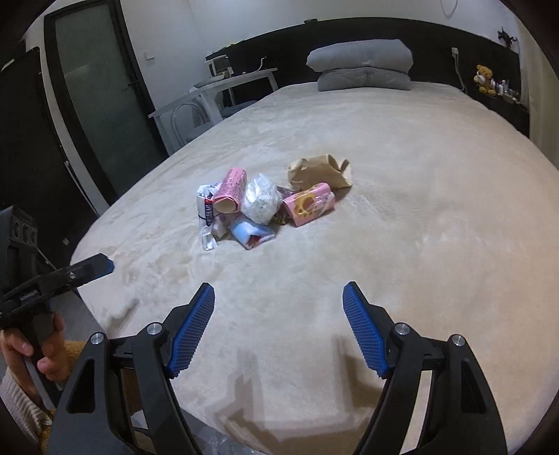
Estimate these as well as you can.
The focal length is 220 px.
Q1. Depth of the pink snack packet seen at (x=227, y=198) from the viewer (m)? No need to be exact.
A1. 0.25m

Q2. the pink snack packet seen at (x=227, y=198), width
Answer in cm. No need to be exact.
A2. 3cm

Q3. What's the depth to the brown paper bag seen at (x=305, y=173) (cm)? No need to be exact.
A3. 31cm

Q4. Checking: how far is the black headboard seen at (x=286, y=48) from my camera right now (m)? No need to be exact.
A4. 1.32m

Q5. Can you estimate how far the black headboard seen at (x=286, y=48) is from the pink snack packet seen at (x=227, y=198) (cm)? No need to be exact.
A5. 186cm

